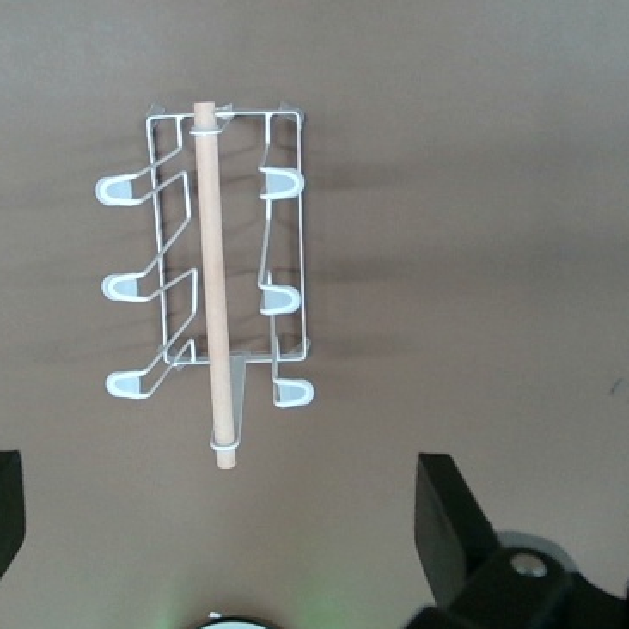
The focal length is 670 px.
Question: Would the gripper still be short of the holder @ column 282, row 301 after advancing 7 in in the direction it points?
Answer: yep

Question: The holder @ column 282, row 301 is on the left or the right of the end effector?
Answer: right

